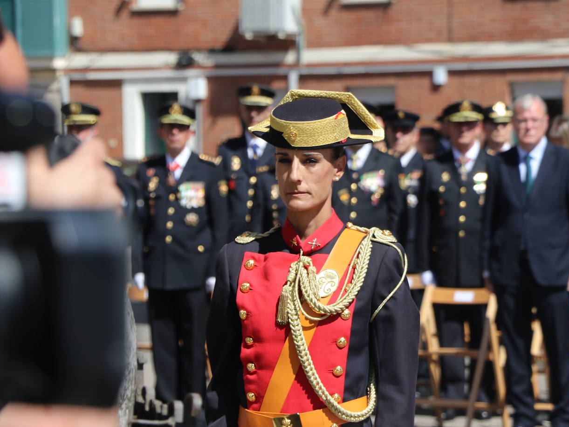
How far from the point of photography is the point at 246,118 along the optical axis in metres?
14.4

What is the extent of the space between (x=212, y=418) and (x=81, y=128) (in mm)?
6696

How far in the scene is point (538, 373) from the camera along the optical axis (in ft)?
44.2

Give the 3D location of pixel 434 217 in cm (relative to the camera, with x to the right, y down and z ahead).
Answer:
(127, 3, 1393)

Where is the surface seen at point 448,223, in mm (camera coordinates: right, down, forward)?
(1368, 80, 13736)

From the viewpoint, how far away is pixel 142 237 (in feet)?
42.4

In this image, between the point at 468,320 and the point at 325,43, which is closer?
the point at 468,320

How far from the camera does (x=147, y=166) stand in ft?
42.6

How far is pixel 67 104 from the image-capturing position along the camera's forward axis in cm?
1167

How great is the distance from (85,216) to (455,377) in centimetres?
1076

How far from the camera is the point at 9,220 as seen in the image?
6.27 ft

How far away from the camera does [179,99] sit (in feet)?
108

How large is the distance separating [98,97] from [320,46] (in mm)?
5003

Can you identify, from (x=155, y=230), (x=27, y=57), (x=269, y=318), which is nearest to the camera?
(x=27, y=57)

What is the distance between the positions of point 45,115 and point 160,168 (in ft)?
36.0

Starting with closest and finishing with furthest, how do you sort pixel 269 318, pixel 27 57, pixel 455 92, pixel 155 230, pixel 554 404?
pixel 27 57 → pixel 269 318 → pixel 554 404 → pixel 155 230 → pixel 455 92

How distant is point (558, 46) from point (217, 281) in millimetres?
24406

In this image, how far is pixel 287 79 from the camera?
1245 inches

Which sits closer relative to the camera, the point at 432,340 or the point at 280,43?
the point at 432,340

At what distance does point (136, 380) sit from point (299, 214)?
10.6 feet

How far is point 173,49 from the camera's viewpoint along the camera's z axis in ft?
106

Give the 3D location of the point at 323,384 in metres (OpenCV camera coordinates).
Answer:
(0.12, 0.54, 5.20)

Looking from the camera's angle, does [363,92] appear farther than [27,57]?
Yes
